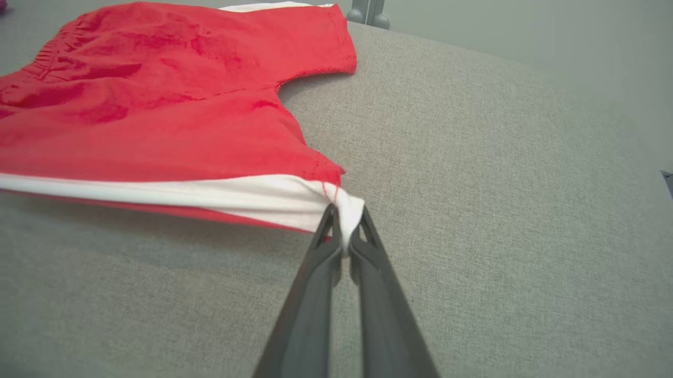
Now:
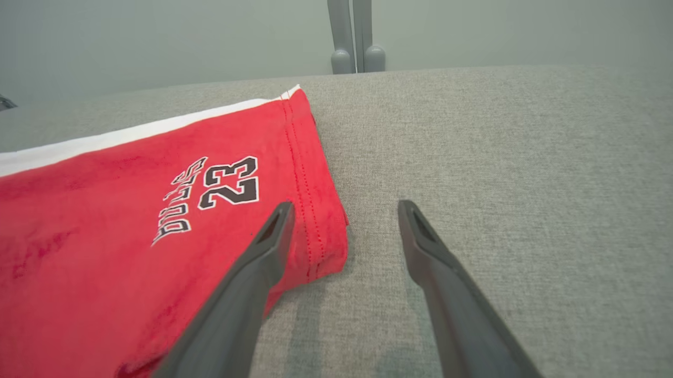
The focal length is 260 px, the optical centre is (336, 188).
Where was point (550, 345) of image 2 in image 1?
[417, 146]
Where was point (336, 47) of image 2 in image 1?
[353, 7]
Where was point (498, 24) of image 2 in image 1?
[475, 25]
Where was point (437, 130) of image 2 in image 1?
[401, 62]
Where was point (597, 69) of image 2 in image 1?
[504, 60]
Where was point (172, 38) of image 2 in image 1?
out of view
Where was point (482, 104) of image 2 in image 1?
[431, 57]
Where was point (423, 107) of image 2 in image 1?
[398, 50]
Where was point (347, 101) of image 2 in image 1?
[356, 35]
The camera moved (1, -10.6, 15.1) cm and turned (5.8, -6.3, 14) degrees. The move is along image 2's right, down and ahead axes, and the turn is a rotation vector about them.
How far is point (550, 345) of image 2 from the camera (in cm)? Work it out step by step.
Same point in image 1: (417, 146)
Lens distortion: too large to triangulate
Estimated depth ≈ 10.6 cm
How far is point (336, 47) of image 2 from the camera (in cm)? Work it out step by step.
Same point in image 1: (353, 7)
Lens distortion: small
Without the rotation = (353, 7) rotated by (-5.8, 6.3, -14) degrees = (341, 41)
Disparity in y = 41 - 47 = -6 px, too small to triangulate
Estimated depth ≈ 50.4 cm
